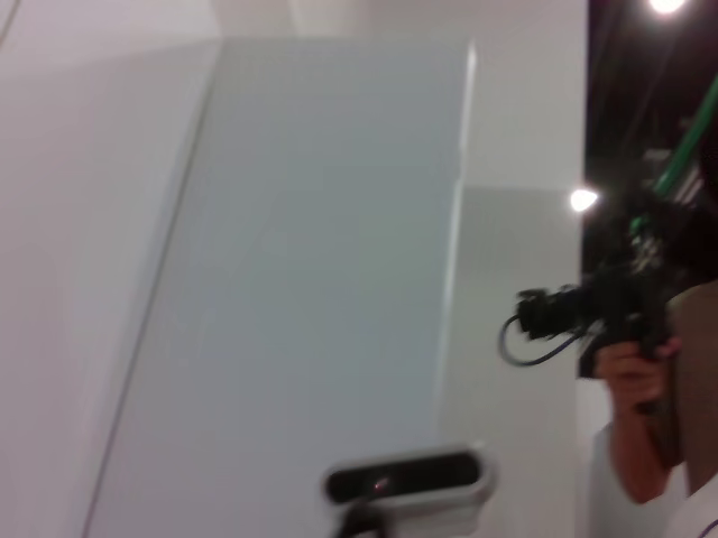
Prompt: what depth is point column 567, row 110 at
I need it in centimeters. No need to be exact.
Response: About 159cm.

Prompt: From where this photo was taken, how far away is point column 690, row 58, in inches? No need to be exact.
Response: About 114in.

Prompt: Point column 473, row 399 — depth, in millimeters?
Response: About 1349mm.

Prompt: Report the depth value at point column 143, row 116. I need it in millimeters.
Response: About 765mm.

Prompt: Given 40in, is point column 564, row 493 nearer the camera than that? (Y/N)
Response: N.

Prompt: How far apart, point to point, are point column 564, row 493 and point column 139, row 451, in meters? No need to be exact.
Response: About 0.84m.

